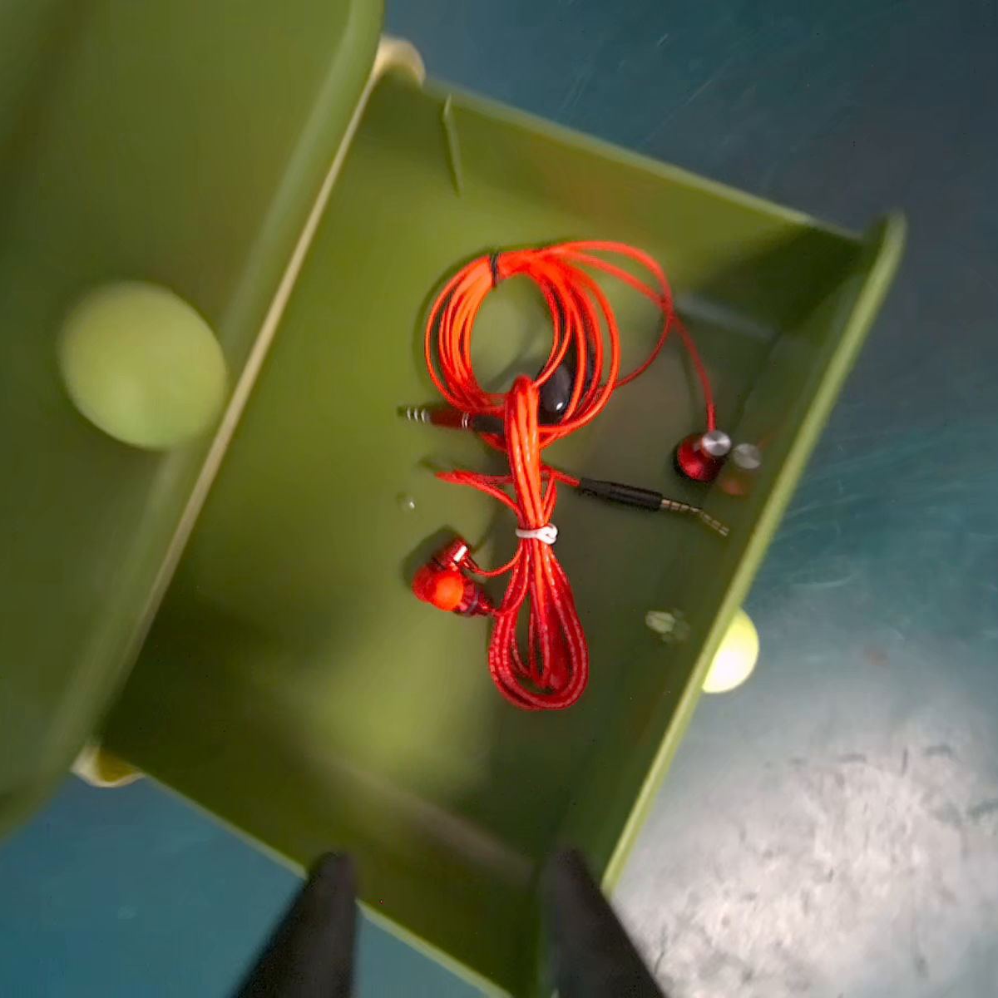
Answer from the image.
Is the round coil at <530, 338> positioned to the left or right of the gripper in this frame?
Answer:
right
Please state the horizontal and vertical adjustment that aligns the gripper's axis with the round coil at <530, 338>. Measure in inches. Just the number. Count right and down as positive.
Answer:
(1.0, -2.2)
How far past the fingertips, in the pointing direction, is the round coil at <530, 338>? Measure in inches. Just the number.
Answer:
5.3
